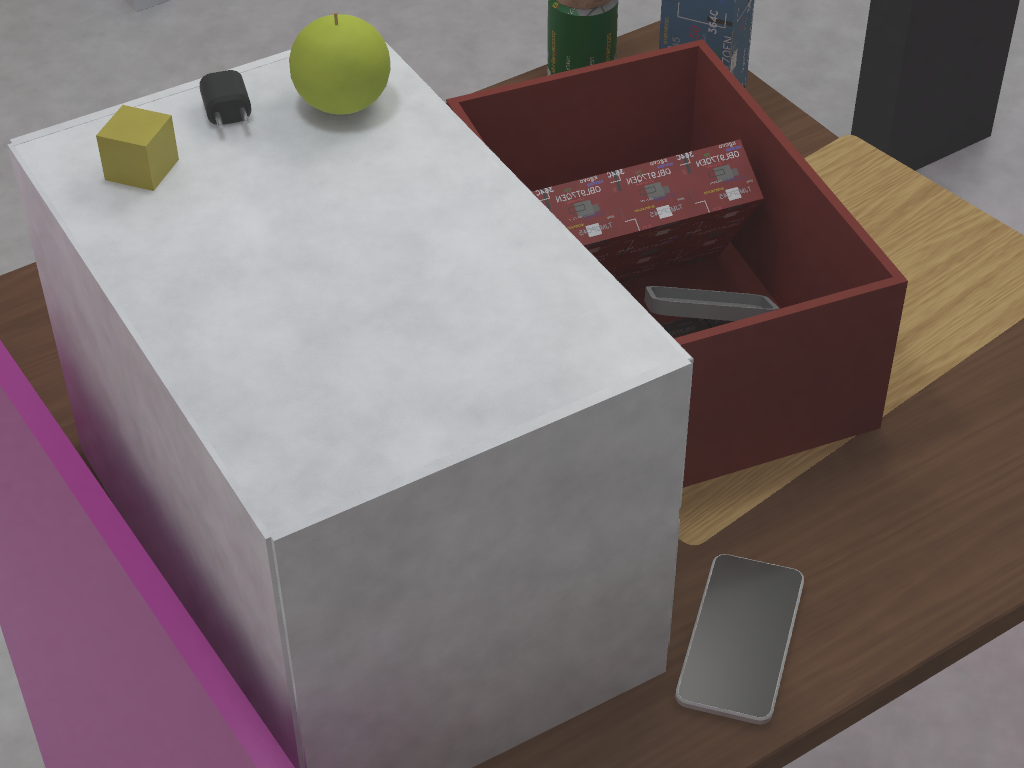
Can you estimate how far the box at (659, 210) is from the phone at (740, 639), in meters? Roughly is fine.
0.4 m.

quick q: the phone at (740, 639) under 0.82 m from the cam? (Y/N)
N.

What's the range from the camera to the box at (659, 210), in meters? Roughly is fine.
1.6 m.

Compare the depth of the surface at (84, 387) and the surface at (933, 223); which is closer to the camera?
The surface at (84, 387).

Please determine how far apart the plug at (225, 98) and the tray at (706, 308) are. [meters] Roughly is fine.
0.4 m.

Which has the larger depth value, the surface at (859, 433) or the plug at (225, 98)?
The surface at (859, 433).

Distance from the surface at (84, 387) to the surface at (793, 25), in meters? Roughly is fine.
2.6 m.

